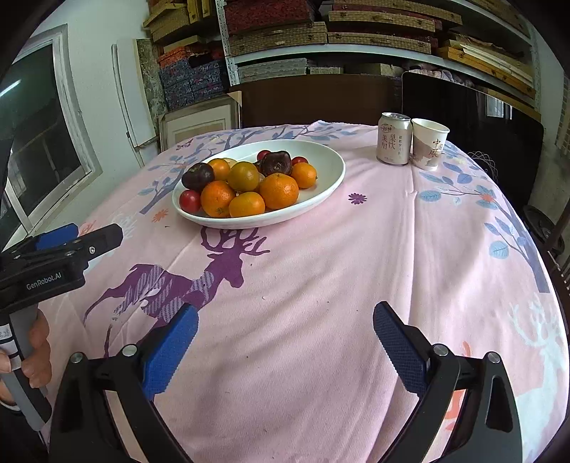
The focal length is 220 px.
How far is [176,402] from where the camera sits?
0.123m

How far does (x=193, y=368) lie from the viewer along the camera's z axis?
0.146m

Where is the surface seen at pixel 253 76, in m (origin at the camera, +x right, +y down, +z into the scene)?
(-0.190, -0.948, 0.974)

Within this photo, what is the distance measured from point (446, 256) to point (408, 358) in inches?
6.84

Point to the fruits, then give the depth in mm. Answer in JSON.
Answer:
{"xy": [249, 185], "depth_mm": 240}

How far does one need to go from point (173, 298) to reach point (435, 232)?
30.0cm

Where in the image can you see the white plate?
[321, 189]

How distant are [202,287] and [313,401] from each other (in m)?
0.148

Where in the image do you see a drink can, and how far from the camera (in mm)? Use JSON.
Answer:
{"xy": [393, 139], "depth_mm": 314}

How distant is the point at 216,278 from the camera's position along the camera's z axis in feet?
0.696

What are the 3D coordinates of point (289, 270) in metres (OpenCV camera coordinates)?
(0.003, 0.026, 0.210)

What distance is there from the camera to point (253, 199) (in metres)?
0.237

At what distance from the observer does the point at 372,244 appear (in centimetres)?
21.9

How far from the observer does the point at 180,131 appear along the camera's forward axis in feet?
3.870

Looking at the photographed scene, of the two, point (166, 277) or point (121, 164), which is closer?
point (166, 277)

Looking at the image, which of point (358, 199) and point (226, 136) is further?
point (226, 136)

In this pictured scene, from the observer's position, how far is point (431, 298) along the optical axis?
6.35 inches

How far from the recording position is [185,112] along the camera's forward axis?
111.0cm

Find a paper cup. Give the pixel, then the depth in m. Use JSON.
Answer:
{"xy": [429, 144], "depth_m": 0.286}

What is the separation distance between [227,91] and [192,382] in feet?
4.738

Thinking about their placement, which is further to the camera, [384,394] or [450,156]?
[450,156]
